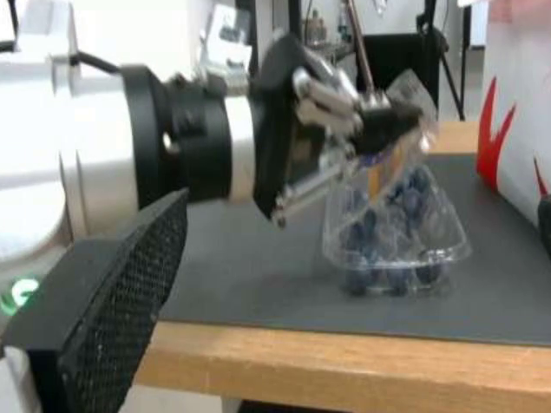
How far back from the lens is the point at (129, 343) in centimeters? Leave out the unit.
Answer:
9.0
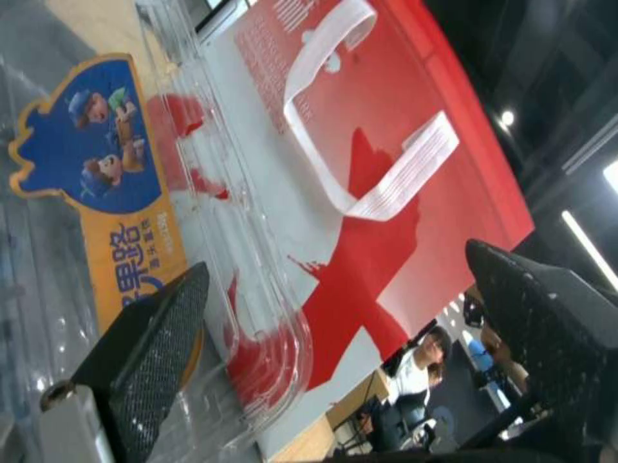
How far back from the lens is the point at (217, 301) in centimeters? Leave out the unit.
Answer:
29.1
